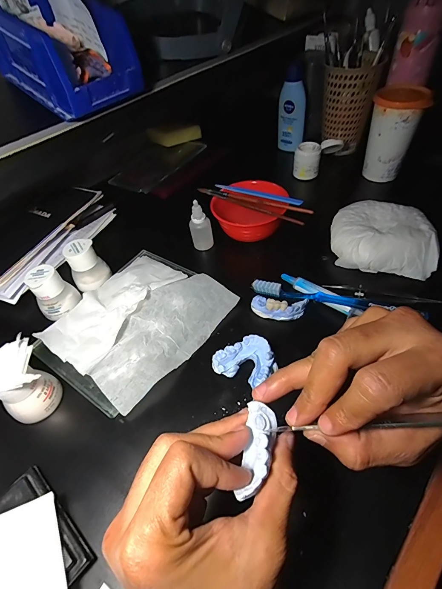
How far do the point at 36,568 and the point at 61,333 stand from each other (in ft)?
0.69

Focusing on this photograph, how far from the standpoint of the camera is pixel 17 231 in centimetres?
54.9

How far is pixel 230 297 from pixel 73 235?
0.956ft

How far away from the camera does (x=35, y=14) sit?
0.38m

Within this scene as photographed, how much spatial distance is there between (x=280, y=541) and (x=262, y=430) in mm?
54

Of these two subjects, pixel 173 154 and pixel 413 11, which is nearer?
pixel 413 11

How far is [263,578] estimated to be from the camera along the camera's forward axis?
0.490ft

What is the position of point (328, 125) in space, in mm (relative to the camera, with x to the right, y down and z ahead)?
(198, -309, 564)

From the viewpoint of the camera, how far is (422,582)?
0.681ft

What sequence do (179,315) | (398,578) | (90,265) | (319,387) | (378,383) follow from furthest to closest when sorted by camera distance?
(90,265)
(179,315)
(398,578)
(319,387)
(378,383)

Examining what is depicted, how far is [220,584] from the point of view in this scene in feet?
0.47

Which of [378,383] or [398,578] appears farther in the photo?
[398,578]

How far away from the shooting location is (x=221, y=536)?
0.511ft

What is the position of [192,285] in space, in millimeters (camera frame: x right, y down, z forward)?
(-35, -11, 382)

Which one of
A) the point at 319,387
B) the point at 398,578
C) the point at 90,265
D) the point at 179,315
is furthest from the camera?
the point at 90,265

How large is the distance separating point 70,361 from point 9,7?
418 mm

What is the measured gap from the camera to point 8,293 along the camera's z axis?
0.41m

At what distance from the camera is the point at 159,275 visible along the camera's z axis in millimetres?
415

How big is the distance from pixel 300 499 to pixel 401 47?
0.63m

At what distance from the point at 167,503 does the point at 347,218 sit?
15.44 inches

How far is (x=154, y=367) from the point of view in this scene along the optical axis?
321 millimetres

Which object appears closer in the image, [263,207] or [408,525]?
[408,525]

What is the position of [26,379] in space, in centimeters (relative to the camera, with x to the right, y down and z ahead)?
(-17.2, 7.5, 27.2)
